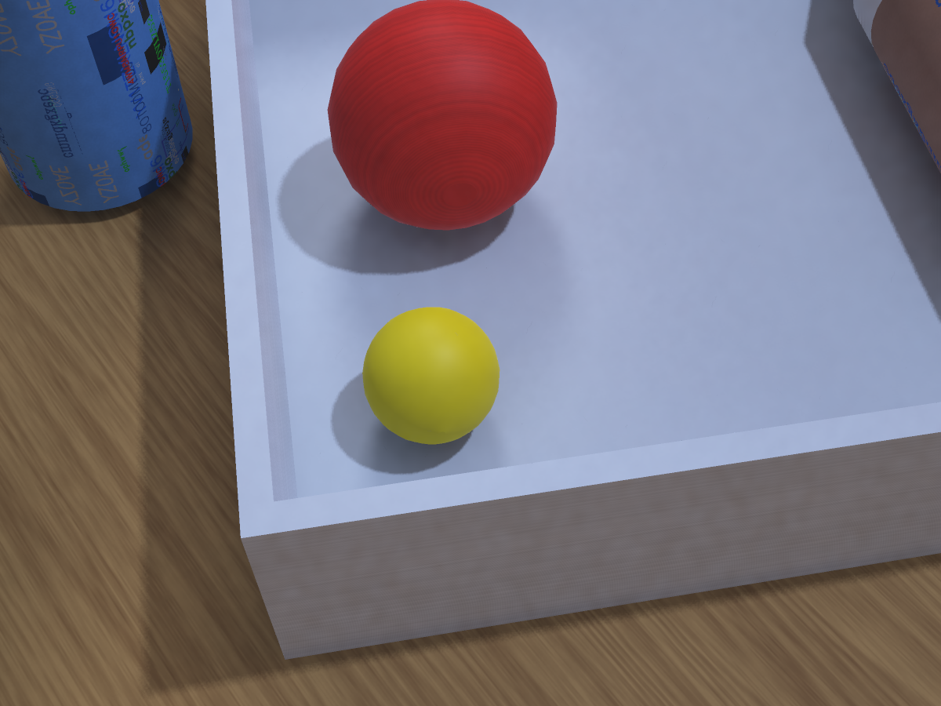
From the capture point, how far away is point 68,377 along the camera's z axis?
1.206 ft

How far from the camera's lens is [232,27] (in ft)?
1.144

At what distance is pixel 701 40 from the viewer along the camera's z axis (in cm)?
45.3

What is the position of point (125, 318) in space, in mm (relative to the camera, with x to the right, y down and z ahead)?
(-112, -11, 381)

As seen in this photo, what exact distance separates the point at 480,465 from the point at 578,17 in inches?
8.02

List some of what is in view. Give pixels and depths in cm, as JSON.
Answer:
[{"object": "ball", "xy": [430, 375], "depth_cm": 32.1}]

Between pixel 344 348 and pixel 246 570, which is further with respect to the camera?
pixel 344 348

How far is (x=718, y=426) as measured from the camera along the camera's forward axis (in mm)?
355

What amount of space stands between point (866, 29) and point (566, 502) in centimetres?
25.3

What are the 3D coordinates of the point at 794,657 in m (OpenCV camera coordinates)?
(0.088, 0.082, 0.317)

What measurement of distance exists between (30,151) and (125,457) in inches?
4.19

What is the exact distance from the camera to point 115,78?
0.361 meters

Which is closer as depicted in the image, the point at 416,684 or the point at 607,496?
the point at 607,496

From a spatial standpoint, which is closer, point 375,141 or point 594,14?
point 375,141

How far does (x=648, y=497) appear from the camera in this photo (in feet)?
0.893

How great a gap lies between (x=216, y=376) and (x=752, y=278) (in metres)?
0.177

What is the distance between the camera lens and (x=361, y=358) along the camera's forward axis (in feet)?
1.208

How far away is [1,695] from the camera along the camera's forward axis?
31.1 centimetres
